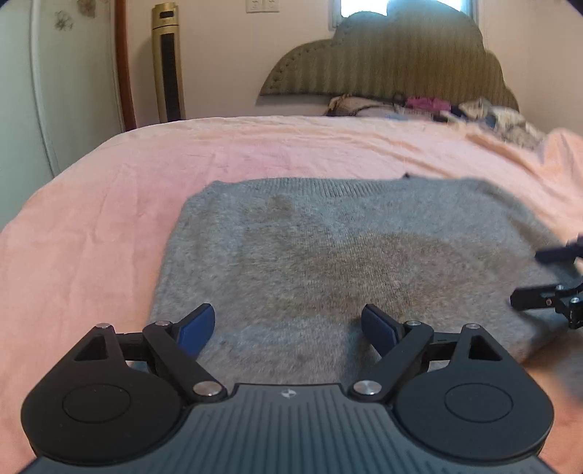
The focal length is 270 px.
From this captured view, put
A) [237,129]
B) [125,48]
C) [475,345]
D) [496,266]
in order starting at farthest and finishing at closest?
[125,48], [237,129], [496,266], [475,345]

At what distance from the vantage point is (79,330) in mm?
145

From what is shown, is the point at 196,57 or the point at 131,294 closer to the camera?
the point at 131,294

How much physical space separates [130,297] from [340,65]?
1.516 m

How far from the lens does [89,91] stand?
838 mm

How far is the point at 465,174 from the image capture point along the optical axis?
0.385 metres

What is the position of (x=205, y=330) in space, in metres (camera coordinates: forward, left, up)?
(0.128, 0.040, -0.043)

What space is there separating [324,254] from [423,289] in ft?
0.264

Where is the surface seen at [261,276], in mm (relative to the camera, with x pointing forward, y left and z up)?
(192, 17, -23)

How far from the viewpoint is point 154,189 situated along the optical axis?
12.36 inches

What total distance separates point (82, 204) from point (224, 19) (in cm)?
131.8

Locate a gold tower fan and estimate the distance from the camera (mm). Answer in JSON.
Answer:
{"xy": [168, 62], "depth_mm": 949}

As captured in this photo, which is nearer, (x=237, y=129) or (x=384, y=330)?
(x=384, y=330)

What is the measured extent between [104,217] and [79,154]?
2.968ft

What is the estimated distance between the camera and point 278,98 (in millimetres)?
1335

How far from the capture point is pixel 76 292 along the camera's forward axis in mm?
172

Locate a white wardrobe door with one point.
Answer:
(55, 91)

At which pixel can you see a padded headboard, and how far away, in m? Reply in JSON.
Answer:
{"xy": [401, 62], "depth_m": 1.239}

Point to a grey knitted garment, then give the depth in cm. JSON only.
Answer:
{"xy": [328, 263], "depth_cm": 20.2}

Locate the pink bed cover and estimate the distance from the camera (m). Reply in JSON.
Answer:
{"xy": [109, 219], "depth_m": 0.260}

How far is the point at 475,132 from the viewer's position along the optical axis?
1.942 ft

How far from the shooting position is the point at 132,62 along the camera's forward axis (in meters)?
1.071
